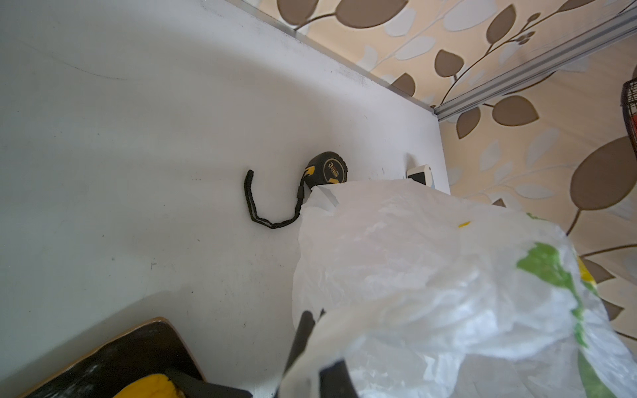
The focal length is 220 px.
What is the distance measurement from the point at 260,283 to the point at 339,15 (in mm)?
407

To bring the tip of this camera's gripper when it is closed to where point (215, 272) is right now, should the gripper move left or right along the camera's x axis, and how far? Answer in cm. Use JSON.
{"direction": "left", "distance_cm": 10.7}

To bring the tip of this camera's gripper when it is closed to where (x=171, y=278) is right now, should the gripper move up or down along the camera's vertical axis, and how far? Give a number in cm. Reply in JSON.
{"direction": "down", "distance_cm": 1.9}

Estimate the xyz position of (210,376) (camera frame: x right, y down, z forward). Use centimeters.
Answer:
(-10.4, 16.1, 21.4)

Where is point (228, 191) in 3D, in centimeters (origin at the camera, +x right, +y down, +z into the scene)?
(-10.3, -0.7, 25.5)

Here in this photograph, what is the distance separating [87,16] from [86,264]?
0.211 metres

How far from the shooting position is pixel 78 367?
154mm

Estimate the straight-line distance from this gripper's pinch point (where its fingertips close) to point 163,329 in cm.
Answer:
16.1

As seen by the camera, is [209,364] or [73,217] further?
[209,364]

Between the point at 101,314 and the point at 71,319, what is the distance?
16 mm

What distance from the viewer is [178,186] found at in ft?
0.741

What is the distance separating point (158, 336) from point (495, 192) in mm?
742

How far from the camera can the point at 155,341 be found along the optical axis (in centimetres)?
17.8

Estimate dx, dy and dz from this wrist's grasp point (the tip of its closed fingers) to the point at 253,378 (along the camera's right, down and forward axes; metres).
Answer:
(-0.068, 0.129, 0.143)

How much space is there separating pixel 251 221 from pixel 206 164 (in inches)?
3.06

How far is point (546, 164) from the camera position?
51.8 cm

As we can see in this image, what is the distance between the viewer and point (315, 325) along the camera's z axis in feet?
0.265

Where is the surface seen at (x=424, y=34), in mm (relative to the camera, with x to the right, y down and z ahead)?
(202, -292, 421)

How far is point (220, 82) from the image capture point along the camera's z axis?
0.893 ft

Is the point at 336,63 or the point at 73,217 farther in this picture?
the point at 336,63

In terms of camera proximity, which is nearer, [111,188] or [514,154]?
[111,188]

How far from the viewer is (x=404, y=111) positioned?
0.538 meters

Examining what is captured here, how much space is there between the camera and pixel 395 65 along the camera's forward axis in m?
0.489

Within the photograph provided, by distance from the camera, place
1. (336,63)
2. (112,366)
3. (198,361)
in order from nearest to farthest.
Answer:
(112,366) < (198,361) < (336,63)

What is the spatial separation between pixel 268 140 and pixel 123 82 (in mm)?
151

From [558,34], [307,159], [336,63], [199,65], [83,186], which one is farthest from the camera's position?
[558,34]

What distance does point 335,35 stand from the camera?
0.403 metres
